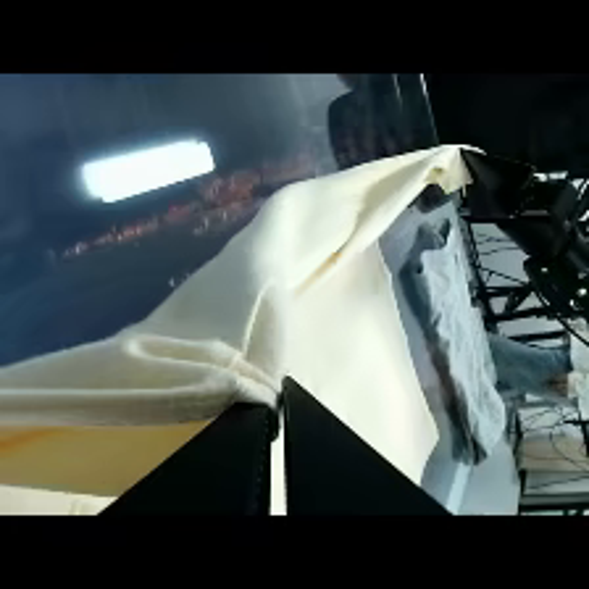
**Question:** How far away does pixel column 40, row 303 sit from the point where this was shot? A rough figure will do. Write numbers in words.
**Answer:** Thirty centimetres

**Question:** What's the depth of pixel column 471, row 466 in this frame? A rough figure will do. Write numbers in words.
**Answer:** Ninety-six centimetres

**Question:** Where along the depth axis is pixel column 19, row 235, counting from the camera? A rough figure will do. Write numbers in words.
**Answer:** Thirty centimetres

